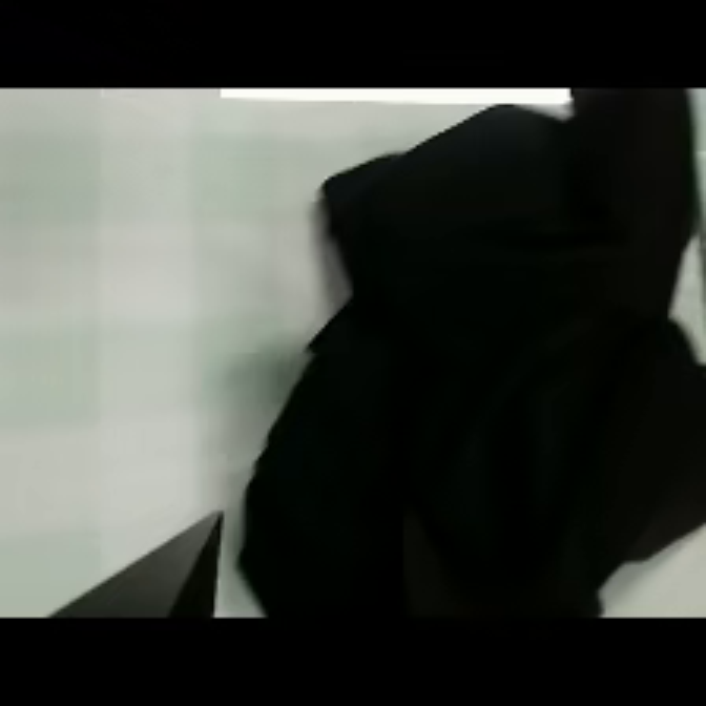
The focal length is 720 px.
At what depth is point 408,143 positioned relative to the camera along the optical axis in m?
0.352

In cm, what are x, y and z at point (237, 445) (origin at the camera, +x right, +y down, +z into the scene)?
(-3.0, 2.4, 31.8)

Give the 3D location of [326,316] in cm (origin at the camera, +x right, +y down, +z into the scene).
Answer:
(0.9, -3.5, 33.2)

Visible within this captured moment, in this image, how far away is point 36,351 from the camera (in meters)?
0.303

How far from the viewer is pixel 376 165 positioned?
0.341 m

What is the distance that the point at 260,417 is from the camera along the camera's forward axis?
1.054 ft

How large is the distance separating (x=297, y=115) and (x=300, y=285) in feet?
0.272

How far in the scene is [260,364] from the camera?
323mm

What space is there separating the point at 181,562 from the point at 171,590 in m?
0.014

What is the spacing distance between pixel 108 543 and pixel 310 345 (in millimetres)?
123

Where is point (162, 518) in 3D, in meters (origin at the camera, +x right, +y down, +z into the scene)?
(-0.061, 0.054, 0.307)

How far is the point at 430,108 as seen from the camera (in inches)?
14.07

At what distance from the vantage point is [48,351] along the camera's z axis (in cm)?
30.4

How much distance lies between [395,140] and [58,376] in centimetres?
19.3

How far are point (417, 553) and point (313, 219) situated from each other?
198 millimetres

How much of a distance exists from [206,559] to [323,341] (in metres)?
0.171

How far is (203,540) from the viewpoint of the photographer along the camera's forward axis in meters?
0.170

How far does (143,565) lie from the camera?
153 mm
